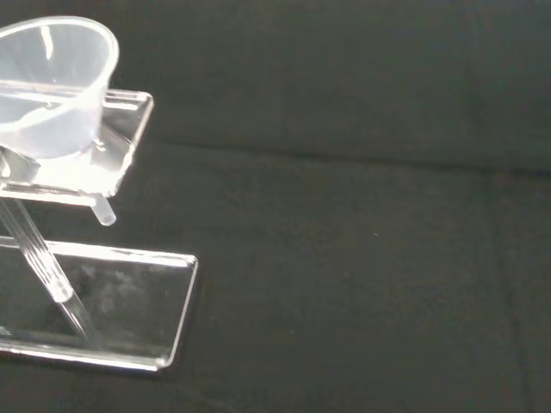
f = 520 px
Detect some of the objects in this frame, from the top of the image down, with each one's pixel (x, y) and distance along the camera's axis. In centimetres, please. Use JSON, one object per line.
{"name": "clear plastic funnel", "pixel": [56, 72], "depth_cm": 28.4}
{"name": "clear acrylic stand", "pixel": [102, 305], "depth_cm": 42.2}

